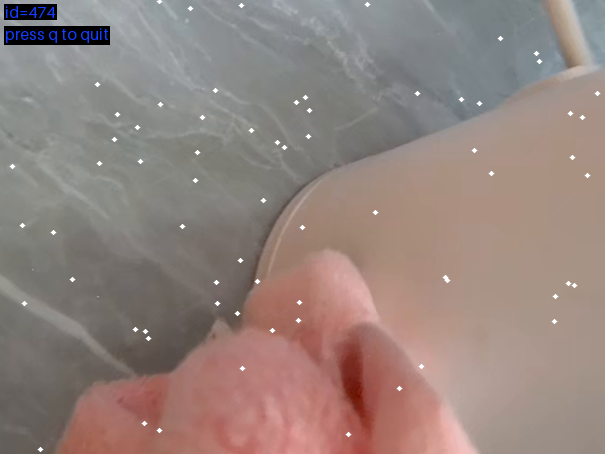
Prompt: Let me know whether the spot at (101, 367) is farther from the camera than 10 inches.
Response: No

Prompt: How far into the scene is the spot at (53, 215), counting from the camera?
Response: 5.6 inches

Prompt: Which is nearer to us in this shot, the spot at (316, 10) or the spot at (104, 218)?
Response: The spot at (104, 218)

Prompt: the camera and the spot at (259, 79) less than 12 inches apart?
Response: Yes

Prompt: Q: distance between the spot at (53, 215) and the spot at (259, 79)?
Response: 2.6 inches

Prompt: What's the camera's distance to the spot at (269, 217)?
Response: 6.6 inches

